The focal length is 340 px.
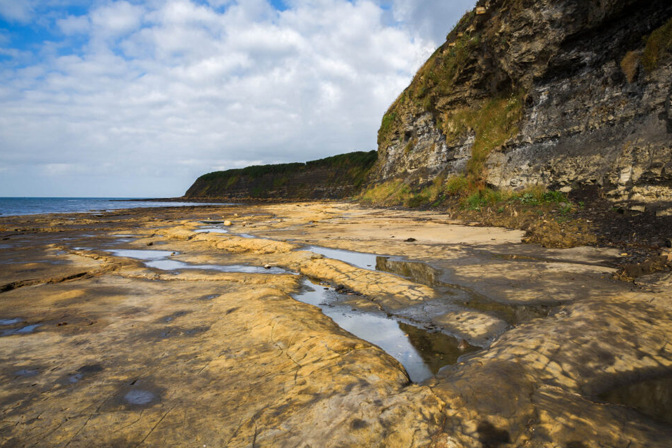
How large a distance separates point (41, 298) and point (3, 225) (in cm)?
2161

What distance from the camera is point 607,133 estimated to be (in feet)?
35.0

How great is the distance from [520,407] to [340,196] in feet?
185

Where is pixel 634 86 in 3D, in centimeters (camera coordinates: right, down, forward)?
(908, -419, 1019)

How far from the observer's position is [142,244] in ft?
41.3

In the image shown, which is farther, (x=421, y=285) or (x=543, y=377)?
(x=421, y=285)

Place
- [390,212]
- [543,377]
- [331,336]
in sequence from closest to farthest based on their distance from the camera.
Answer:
[543,377], [331,336], [390,212]

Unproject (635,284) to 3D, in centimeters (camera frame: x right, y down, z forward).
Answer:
(421, 86, 465)

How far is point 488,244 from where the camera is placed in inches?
341

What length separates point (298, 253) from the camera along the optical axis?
8.48 metres

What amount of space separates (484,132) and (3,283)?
730 inches

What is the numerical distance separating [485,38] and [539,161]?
808 cm

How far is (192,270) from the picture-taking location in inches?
298

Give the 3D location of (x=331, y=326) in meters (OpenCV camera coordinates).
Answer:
(-0.06, 1.20, 3.90)

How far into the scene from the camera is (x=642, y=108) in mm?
9570

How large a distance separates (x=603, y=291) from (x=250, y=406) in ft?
15.6

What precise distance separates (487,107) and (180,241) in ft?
55.3

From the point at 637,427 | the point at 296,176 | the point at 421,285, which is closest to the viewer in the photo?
the point at 637,427

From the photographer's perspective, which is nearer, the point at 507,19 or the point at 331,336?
the point at 331,336

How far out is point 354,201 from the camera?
36.0 metres

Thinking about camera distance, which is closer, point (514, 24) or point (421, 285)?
point (421, 285)

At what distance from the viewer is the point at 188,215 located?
29.4 meters

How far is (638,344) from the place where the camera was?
2975mm
